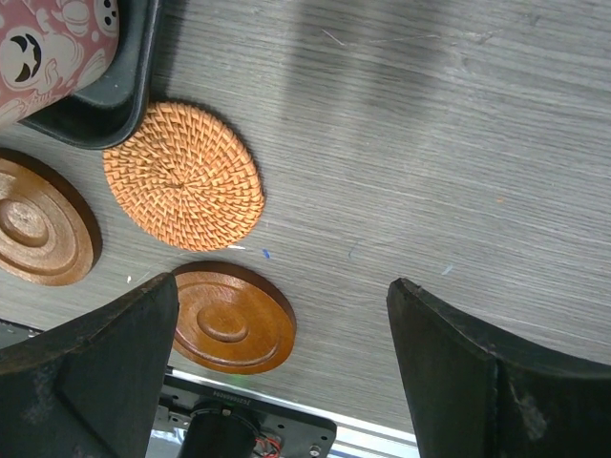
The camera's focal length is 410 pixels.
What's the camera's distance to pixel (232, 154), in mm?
227

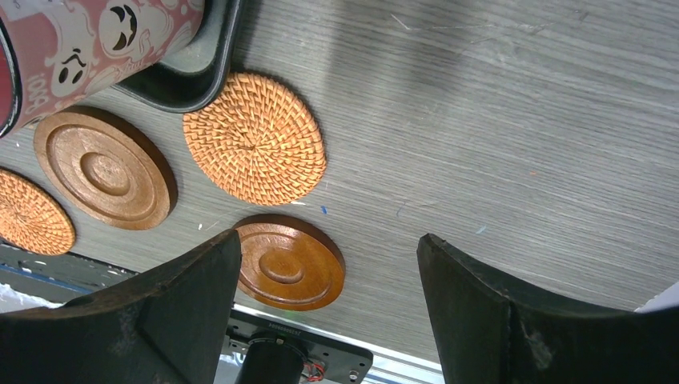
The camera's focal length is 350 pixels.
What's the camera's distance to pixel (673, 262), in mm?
234

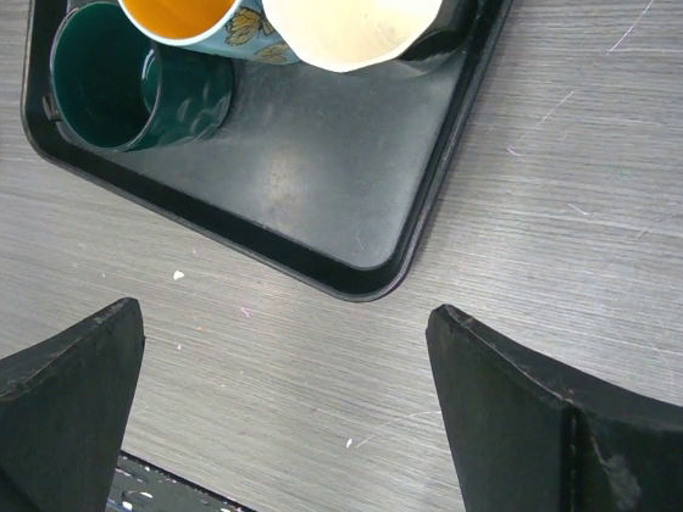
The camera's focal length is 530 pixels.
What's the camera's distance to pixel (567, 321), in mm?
321

